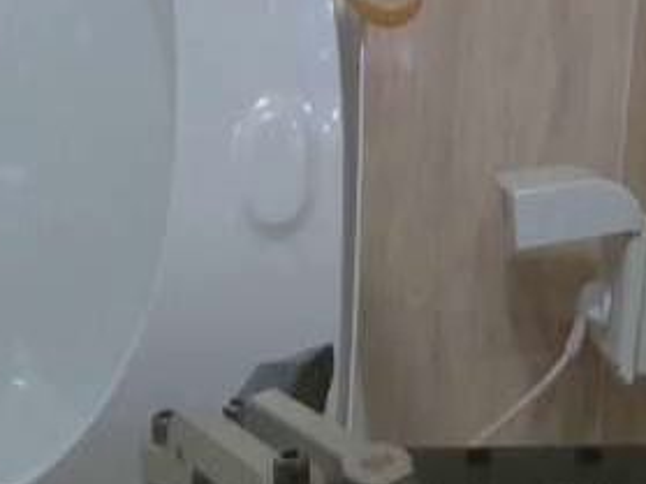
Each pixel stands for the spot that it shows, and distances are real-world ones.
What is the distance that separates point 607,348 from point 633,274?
2.61 inches

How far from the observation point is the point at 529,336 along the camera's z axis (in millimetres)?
695

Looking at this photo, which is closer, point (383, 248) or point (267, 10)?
point (267, 10)

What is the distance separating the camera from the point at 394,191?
2.274 ft

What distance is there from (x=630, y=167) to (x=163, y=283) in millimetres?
503

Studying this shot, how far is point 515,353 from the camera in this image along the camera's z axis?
69.6 centimetres

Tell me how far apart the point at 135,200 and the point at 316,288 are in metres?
0.134

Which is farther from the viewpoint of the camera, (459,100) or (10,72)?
(459,100)

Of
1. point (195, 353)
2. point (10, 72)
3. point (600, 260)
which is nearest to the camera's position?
point (195, 353)

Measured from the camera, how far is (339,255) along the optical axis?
0.346 metres

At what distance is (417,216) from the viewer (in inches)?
27.29

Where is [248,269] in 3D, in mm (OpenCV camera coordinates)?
(-30, 9, 347)

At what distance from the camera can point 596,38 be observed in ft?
2.246

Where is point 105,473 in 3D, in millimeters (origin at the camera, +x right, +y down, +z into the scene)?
(-90, 74, 359)

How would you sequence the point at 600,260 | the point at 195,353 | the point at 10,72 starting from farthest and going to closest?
the point at 600,260 → the point at 10,72 → the point at 195,353

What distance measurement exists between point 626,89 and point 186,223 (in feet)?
1.635

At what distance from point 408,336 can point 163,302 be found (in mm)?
381

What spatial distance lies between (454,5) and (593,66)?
0.143m

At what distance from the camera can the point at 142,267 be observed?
43.0cm

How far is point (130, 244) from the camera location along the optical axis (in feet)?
1.418

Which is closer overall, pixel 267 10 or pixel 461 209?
pixel 267 10

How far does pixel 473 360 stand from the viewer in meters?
0.696

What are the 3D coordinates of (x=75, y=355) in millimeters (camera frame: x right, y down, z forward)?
(-124, 43, 430)
